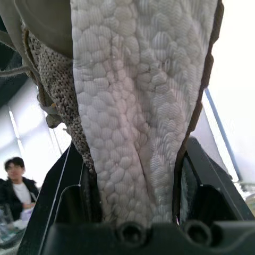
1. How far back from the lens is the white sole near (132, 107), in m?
0.065
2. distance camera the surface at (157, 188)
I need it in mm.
72
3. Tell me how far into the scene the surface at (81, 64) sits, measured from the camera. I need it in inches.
2.3
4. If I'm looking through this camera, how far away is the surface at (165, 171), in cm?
7.1
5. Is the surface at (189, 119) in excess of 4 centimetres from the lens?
Yes.
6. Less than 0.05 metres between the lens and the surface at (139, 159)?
No.
